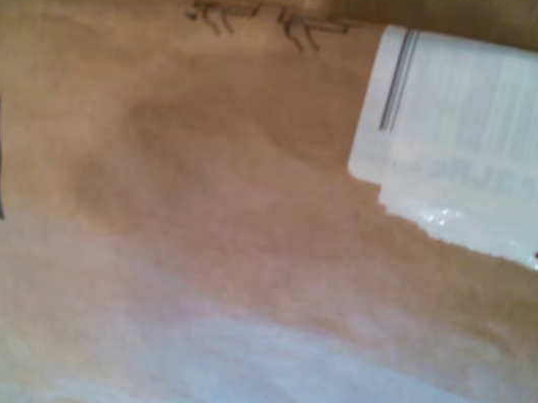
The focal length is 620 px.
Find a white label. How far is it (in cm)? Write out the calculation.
Pixel: (475, 158)
Endpoints: (446, 241), (499, 46)
Size in pixels = √((499 − 446)² + (241 − 46)²) = 202 px
True size ≈ 4.6 cm
Distance from the camera = focal length × true size / size in pixels = 620 × 4.6 / 202 = 14.1 cm
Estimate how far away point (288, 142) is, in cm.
15.1
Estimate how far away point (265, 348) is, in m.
0.175
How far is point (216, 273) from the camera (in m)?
0.171
